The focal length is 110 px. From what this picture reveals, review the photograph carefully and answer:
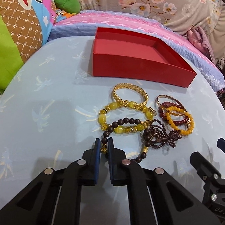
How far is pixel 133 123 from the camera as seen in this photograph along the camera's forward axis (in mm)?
150

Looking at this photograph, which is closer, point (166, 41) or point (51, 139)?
point (51, 139)

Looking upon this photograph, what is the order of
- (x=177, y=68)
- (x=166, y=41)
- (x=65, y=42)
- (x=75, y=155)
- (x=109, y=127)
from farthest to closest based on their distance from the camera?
(x=166, y=41)
(x=65, y=42)
(x=177, y=68)
(x=109, y=127)
(x=75, y=155)

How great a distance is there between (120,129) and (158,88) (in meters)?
0.130

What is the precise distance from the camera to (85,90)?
0.575 ft

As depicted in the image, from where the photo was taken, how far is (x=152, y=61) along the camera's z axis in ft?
0.557

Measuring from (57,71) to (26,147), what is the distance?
0.160 metres

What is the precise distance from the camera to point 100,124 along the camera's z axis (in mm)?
145

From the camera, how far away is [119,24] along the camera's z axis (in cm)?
41.8

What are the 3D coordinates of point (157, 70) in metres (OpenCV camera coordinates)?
(0.090, -0.082, 0.189)

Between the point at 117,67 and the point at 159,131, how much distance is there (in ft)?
0.416

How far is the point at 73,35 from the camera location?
0.370 metres

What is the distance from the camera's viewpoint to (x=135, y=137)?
0.142 metres

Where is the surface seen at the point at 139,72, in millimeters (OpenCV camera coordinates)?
(52, -76, 192)

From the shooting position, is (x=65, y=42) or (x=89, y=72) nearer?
(x=89, y=72)

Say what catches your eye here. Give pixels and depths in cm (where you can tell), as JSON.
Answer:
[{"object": "thin gold bangle", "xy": [170, 100]}, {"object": "dark bead bracelet", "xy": [122, 122]}, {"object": "yellow stone bracelet", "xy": [112, 120]}, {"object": "gold chain bangle", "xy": [128, 94]}, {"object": "table", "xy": [33, 122], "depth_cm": 12.8}, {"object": "amber bead bracelet", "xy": [181, 122]}]

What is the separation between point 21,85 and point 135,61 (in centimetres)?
23.2

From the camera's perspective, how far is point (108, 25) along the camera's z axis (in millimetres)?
369
